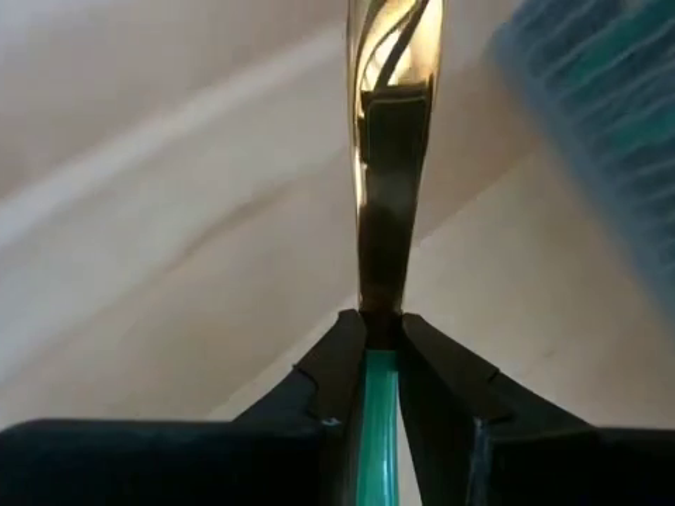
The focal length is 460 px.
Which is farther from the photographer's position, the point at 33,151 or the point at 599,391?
the point at 599,391

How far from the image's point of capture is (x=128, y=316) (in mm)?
139

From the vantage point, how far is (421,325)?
99 mm

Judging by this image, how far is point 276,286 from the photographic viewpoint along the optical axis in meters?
0.157

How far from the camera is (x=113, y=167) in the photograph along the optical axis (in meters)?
0.145

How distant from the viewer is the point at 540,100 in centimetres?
21.3

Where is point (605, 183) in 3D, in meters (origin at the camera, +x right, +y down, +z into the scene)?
(0.123, -0.032, 0.213)

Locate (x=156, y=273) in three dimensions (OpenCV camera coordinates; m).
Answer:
(-0.058, 0.007, 0.144)

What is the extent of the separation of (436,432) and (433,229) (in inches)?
4.61

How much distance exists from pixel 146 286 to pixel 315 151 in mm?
77

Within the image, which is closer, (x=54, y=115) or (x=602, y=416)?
(x=54, y=115)

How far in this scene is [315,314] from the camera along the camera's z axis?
0.526 feet

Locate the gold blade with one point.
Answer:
(393, 127)

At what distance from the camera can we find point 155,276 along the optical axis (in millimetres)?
144

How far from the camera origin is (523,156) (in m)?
0.204

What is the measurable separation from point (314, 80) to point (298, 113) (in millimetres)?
15

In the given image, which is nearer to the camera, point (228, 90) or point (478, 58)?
point (228, 90)

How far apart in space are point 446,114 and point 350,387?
15.3 cm

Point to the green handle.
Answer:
(377, 420)
